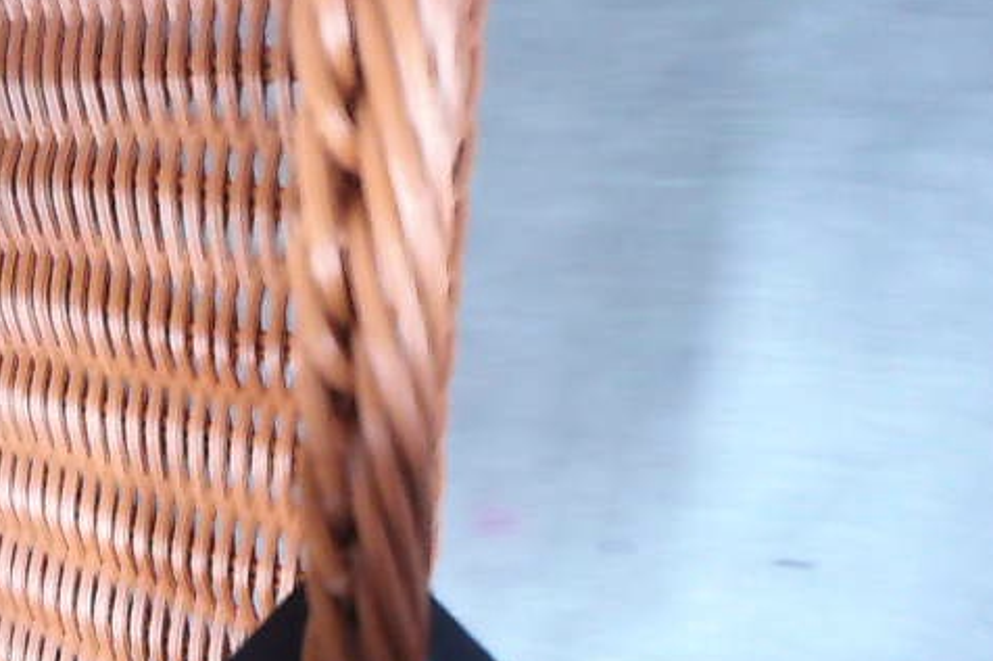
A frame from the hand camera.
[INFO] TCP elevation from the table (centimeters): 18
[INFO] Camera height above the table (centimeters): 30
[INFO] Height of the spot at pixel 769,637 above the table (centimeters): 0
